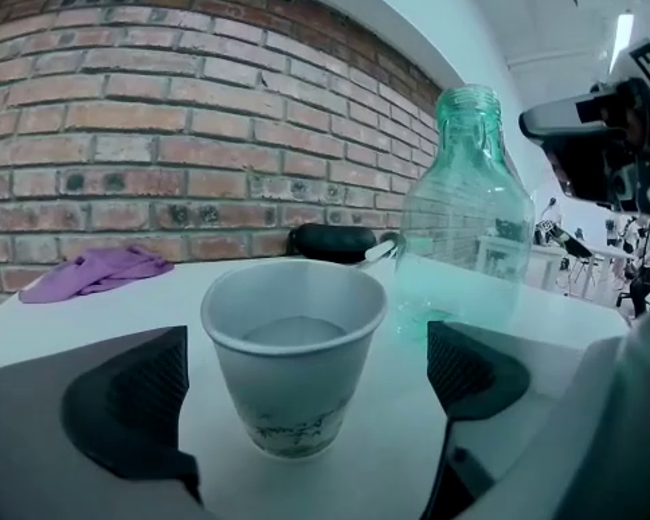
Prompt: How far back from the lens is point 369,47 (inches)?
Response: About 16.9 inches.

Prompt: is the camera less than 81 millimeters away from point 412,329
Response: no

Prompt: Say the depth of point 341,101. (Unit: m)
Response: 0.432 meters.

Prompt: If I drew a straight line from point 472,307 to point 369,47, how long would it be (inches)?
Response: 29.6 inches

